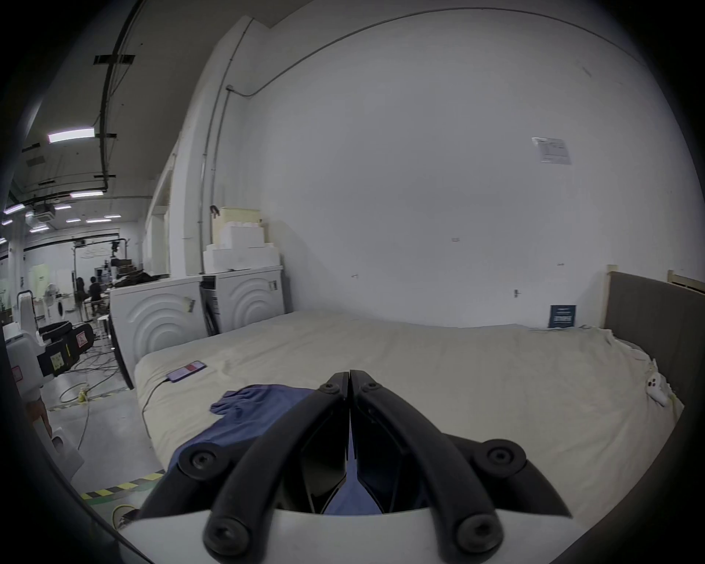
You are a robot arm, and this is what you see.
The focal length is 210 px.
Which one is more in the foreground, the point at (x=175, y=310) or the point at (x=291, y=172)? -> It's the point at (x=175, y=310).
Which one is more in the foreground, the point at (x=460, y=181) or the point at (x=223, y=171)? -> It's the point at (x=460, y=181).
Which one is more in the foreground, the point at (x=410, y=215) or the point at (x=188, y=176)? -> It's the point at (x=410, y=215).
